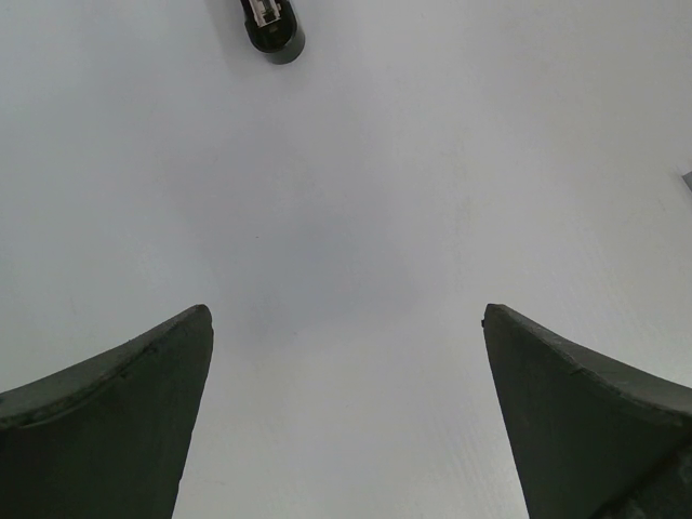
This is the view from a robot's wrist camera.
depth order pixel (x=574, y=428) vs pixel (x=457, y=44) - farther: pixel (x=457, y=44)
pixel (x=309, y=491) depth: 10 inches
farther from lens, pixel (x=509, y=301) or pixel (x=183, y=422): pixel (x=509, y=301)
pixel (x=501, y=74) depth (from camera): 10 inches
